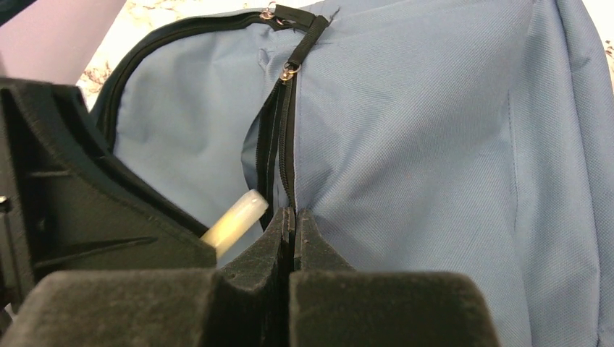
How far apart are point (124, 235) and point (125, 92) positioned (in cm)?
16.3

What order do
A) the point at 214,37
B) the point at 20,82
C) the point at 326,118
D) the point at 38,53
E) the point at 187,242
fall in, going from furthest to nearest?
1. the point at 38,53
2. the point at 214,37
3. the point at 326,118
4. the point at 187,242
5. the point at 20,82

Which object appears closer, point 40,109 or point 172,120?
point 40,109

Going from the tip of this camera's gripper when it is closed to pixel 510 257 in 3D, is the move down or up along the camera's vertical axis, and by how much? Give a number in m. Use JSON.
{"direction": "down", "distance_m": 0.029}

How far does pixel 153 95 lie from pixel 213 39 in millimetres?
69

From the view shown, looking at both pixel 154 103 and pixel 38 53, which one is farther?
pixel 38 53

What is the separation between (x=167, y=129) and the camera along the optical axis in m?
0.267

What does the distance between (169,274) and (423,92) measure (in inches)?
6.78

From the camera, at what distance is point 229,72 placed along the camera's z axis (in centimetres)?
25.0

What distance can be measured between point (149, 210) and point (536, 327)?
22.5cm

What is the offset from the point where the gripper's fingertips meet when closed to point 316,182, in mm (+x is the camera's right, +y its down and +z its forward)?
(9, -15, 27)

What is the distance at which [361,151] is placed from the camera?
0.173 metres

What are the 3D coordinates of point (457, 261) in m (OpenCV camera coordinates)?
(0.087, 0.051, 0.184)

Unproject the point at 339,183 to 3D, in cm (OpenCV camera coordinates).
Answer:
(1.7, 0.4, 17.3)

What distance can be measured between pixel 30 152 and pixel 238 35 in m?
0.176

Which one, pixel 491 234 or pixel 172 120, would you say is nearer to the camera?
pixel 491 234

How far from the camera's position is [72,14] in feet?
1.727

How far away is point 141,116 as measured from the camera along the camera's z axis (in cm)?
26.6

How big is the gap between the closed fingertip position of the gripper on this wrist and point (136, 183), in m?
0.090

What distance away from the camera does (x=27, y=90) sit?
0.386ft

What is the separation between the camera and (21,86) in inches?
4.57

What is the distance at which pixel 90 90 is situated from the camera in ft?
1.689

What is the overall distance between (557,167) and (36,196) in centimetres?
27.0

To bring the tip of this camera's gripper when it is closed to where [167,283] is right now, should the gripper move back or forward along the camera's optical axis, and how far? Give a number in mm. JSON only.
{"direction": "back", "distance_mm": 116}

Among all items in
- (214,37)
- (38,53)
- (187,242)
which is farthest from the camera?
(38,53)

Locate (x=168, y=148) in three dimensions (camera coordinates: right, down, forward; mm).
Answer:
(-120, -23, 267)

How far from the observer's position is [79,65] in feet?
1.840
